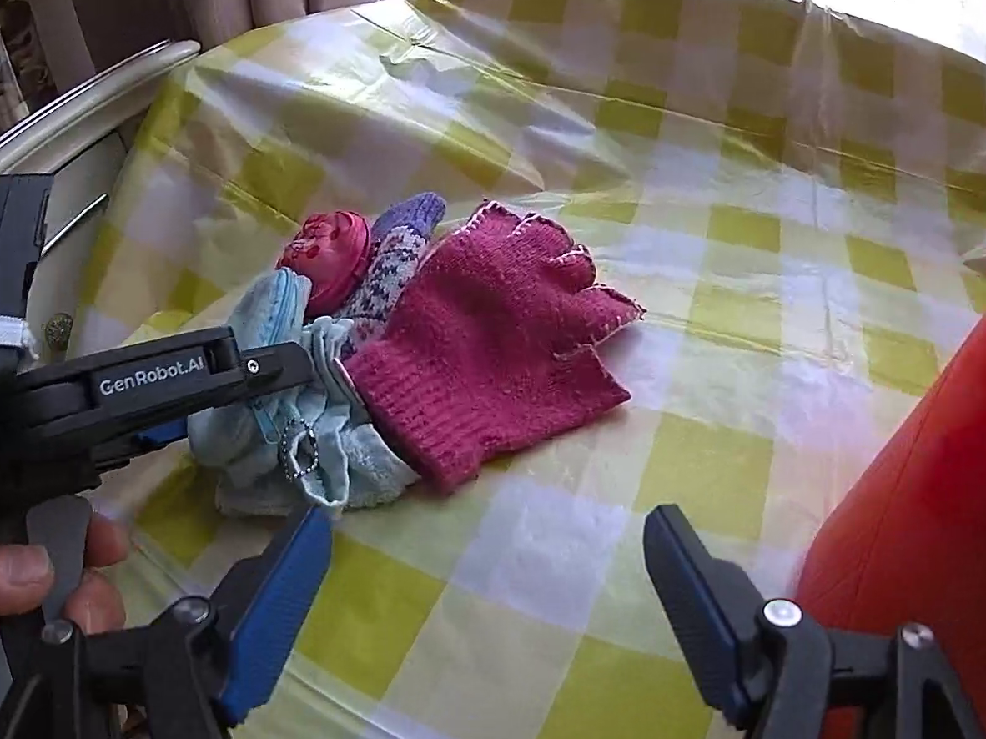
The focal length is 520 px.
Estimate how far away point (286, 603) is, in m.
0.085
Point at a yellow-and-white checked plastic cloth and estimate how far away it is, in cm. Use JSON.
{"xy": [488, 733], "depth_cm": 14.6}
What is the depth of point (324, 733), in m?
0.149
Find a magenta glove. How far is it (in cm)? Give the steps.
Pixel: (483, 364)
Edge pixels: (416, 271), (566, 430)
Apparent size = √((566 − 416)² + (430 − 271)²) = 219 px
Actual size ≈ 10.1 cm
Distance from the camera = focal length × actual size / apparent size = 520 × 10.1 / 219 = 24.0 cm
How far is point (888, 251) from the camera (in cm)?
30.3
